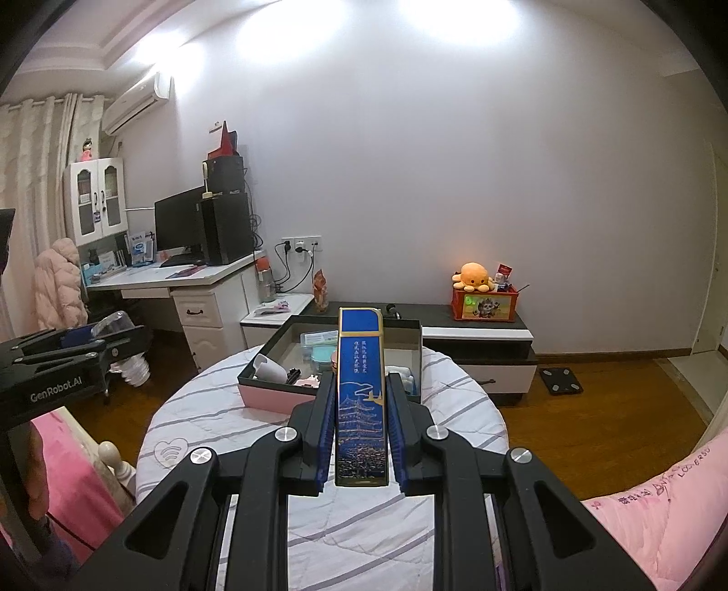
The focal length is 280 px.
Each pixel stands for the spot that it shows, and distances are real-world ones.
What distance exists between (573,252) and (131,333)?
183.8cm

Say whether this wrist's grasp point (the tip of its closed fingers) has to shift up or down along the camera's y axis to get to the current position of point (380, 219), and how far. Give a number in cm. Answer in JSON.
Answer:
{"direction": "up", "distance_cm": 52.3}

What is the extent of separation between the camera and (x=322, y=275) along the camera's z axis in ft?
4.82

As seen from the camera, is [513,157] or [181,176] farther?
[181,176]

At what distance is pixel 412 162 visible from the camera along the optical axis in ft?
4.19

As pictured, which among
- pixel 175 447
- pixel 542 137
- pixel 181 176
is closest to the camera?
pixel 175 447

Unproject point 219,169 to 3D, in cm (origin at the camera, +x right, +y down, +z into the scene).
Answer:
(-71.5, -72.9, 117.8)

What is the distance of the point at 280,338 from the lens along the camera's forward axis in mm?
552

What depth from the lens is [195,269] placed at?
51.50 inches

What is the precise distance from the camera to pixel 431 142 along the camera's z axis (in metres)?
1.21

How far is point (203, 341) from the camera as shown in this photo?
1.29 metres

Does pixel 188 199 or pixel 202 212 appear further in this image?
pixel 188 199

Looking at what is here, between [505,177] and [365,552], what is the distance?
157.4 cm

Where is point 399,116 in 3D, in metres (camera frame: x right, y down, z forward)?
(0.210, -1.004, 1.182)

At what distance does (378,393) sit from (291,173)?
1.57 metres

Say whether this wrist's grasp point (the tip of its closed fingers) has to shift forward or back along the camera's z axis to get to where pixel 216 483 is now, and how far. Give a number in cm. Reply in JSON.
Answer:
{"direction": "back", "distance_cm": 7.0}

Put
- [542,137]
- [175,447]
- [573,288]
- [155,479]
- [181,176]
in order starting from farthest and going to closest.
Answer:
[181,176]
[573,288]
[542,137]
[175,447]
[155,479]

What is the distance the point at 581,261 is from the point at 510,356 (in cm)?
79.8

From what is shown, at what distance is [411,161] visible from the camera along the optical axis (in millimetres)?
1276

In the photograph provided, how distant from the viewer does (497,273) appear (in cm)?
139.0

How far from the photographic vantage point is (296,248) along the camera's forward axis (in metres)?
1.56

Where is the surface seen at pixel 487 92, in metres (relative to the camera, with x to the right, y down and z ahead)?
(0.679, -1.156, 1.019)

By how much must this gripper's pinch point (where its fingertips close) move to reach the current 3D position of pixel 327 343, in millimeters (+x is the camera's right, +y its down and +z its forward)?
(-60, 24, 395)

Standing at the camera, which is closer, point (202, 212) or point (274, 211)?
point (202, 212)

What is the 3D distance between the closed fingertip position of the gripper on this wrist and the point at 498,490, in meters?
0.08

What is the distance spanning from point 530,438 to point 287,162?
1.90 m

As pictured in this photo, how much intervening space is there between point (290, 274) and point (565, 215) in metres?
1.66
